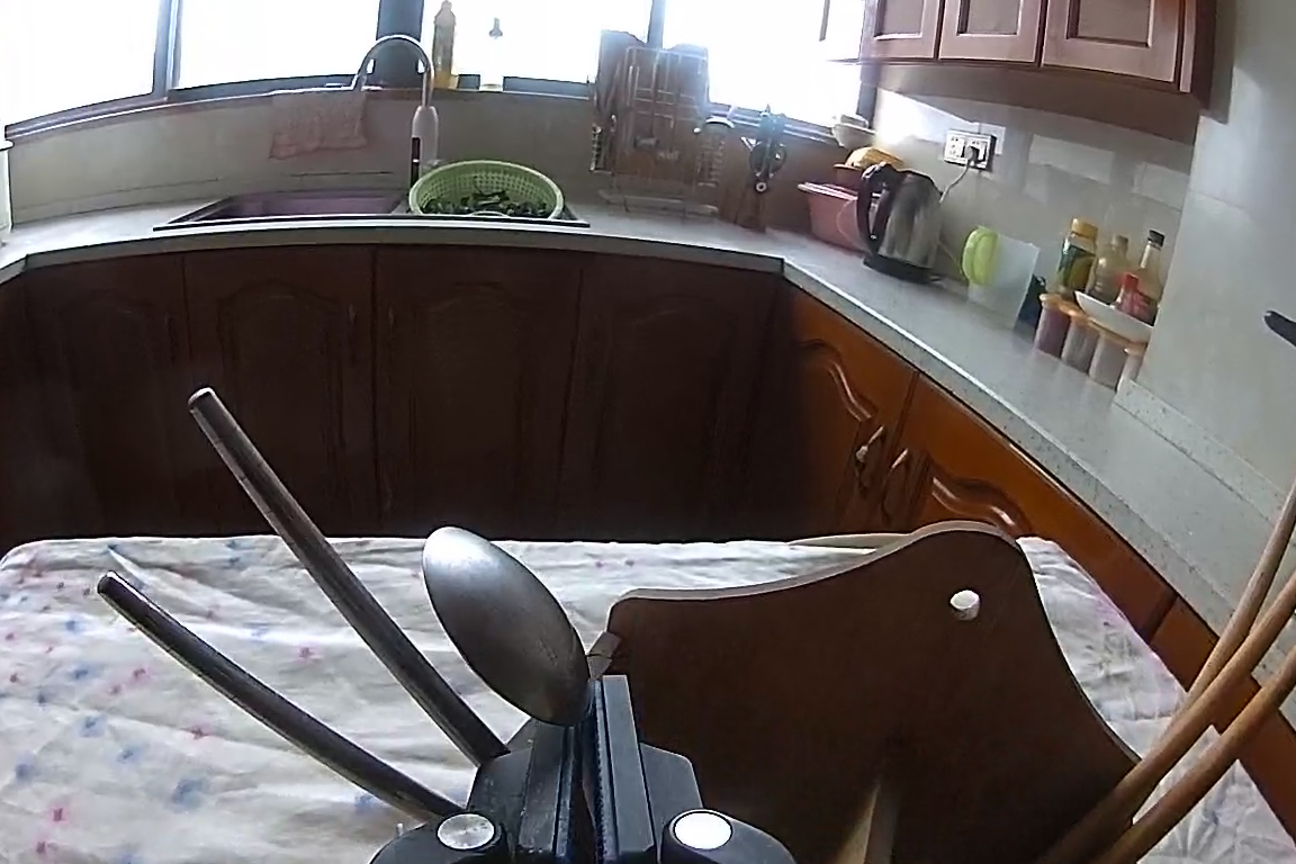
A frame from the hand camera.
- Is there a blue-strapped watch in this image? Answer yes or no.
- no
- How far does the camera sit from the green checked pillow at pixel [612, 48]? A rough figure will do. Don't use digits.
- no green checked pillow visible
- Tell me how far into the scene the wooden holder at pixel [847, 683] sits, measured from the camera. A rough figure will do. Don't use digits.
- fourteen centimetres
